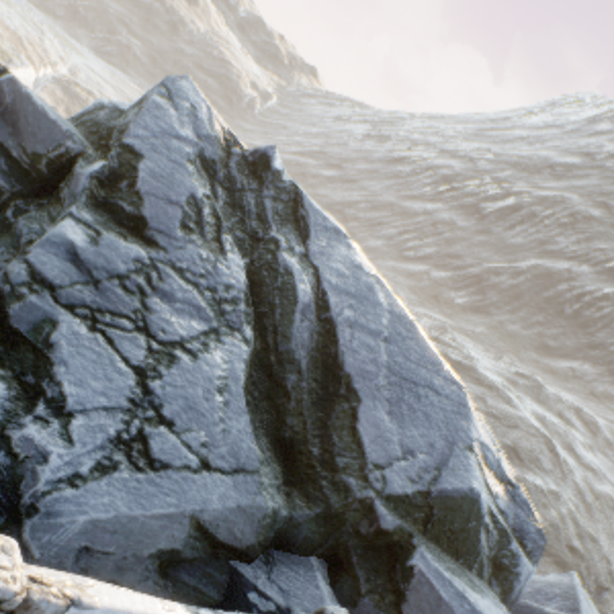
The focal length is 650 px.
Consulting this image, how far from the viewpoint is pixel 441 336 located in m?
48.1

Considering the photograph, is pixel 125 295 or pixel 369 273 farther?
pixel 369 273

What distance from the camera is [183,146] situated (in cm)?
1501

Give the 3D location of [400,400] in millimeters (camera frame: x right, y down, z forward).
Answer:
(1885, 1994, 13732)

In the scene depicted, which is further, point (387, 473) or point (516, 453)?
point (516, 453)

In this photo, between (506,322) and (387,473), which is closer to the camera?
(387,473)

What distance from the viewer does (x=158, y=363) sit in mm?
10900

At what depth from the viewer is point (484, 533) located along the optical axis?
46.1 feet

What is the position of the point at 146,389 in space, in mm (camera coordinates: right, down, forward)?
(-2644, 1368, 10469)

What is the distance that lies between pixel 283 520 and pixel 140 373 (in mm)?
3646

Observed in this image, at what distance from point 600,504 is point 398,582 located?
114ft

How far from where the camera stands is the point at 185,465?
32.3 ft

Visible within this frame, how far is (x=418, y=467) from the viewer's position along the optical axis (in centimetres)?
1290

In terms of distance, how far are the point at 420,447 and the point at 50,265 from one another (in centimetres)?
786

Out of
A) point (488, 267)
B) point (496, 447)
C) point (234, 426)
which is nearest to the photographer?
point (234, 426)

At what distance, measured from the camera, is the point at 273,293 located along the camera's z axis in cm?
1403

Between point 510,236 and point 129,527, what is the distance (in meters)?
82.1

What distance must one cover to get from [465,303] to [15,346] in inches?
2727

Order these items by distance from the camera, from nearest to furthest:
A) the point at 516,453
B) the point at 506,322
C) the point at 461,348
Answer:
the point at 516,453 < the point at 461,348 < the point at 506,322

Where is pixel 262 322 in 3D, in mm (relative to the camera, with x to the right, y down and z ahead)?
(-945, 386, 13659)

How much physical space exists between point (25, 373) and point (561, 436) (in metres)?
42.3

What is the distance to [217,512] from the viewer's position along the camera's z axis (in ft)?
32.1

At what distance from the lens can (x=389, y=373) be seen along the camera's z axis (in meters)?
14.0
